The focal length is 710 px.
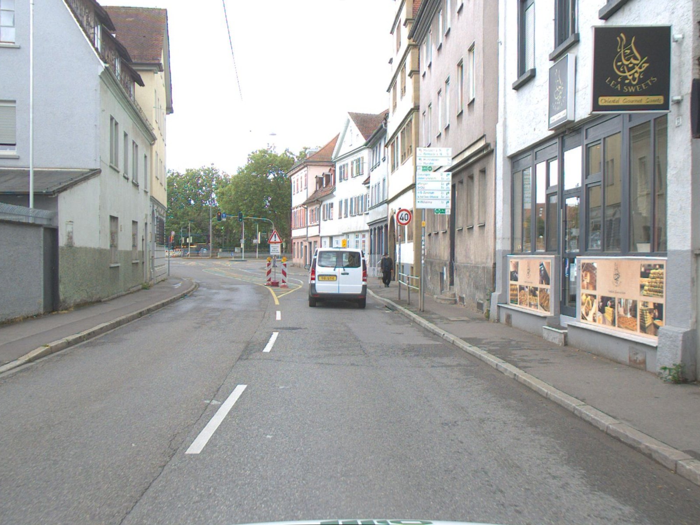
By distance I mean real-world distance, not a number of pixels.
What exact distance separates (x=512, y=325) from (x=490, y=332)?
121 cm

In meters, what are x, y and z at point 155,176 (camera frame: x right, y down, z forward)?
(-10.45, -4.43, 37.85)

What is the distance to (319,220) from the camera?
238ft

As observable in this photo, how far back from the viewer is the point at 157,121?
127ft

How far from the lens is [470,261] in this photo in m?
20.7

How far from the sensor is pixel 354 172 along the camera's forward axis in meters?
61.5

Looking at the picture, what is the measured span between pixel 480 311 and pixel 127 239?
595 inches

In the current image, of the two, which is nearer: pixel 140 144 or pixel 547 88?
pixel 547 88

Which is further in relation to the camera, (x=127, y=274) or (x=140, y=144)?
(x=140, y=144)

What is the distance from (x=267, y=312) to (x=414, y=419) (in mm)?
14107

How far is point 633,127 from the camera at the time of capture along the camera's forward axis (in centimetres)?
1034

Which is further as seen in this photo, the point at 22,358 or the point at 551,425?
the point at 22,358

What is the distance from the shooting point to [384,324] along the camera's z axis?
58.8 feet

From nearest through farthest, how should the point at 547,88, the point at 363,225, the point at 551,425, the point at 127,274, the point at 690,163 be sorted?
the point at 551,425
the point at 690,163
the point at 547,88
the point at 127,274
the point at 363,225

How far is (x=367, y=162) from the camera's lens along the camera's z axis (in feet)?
189

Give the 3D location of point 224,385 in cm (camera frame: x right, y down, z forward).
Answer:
(-157, 146, 881)

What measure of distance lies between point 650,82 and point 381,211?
39026 mm

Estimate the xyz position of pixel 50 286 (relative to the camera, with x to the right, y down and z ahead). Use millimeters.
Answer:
(-7623, 590, 17892)

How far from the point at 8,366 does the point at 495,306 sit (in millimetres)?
10691

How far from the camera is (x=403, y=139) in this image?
118 feet

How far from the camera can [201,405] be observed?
7549 mm

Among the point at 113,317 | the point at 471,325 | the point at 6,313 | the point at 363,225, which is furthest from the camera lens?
the point at 363,225

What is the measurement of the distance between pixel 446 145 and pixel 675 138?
14.4 meters
